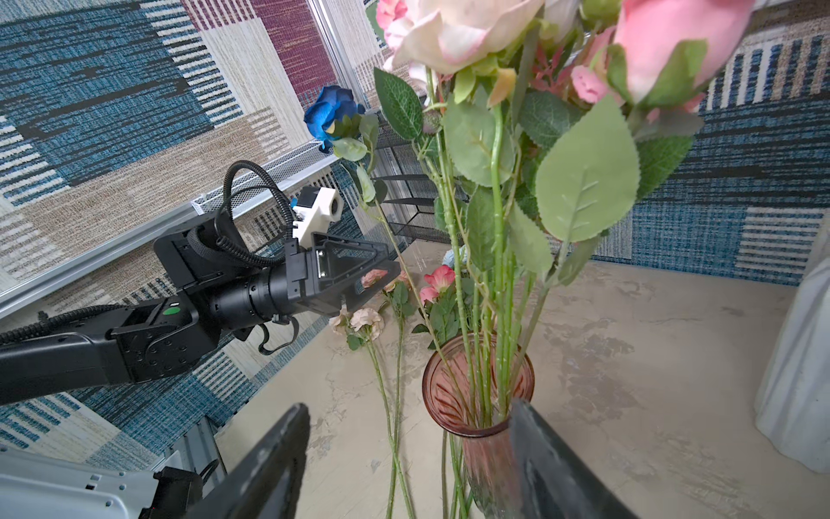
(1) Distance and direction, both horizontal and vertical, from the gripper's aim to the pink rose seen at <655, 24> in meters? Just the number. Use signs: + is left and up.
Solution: -0.094, 0.113
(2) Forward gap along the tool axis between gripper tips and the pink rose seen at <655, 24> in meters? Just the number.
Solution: 0.077
